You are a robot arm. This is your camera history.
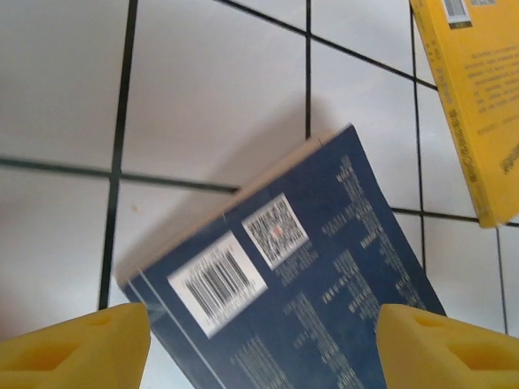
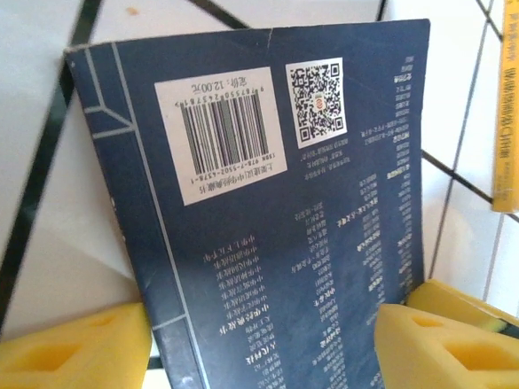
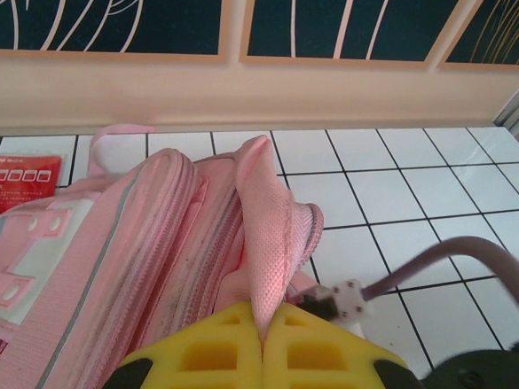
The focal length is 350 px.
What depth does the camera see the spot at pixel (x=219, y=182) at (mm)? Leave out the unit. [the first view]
168

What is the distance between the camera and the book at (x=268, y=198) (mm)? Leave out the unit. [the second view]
99

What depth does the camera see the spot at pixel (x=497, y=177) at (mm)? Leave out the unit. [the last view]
608

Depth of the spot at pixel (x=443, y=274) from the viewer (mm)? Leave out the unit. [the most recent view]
466

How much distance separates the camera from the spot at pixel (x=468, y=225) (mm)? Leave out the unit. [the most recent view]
527

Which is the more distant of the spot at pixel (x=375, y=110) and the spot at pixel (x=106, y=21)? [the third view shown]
spot at pixel (x=375, y=110)

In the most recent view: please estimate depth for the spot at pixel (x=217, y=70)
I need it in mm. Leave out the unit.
528

